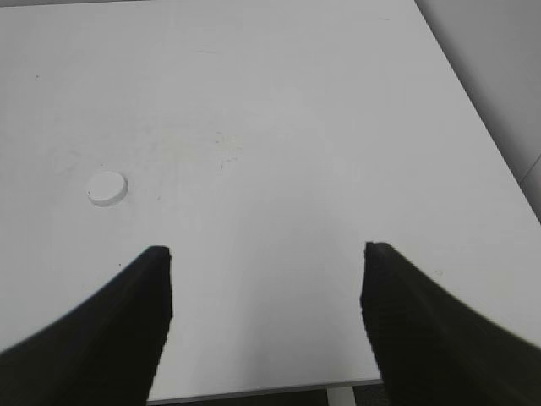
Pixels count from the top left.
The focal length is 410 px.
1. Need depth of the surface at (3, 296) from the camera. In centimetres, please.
Close to 36.4 centimetres.
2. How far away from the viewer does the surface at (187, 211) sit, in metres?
Maybe 0.419 metres.
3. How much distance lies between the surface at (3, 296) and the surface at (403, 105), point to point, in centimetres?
Just about 47.0 centimetres.
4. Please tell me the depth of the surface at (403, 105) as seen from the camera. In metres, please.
The camera is 0.519 metres from the surface at (403, 105).
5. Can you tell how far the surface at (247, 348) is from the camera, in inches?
Somewhere near 13.3 inches.
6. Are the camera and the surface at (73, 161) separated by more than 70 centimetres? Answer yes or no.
no
